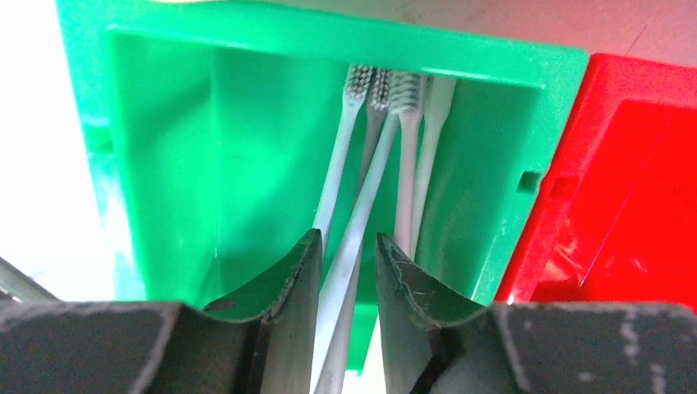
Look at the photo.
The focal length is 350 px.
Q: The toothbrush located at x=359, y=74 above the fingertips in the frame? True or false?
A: True.
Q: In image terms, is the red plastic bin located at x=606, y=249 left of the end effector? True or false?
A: False.
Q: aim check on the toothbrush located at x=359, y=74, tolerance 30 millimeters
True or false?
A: False.
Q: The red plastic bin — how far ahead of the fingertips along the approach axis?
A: 28 millimeters.
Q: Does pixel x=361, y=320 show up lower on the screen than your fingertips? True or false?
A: True.
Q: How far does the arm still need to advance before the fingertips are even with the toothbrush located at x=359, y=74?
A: 49 millimeters.
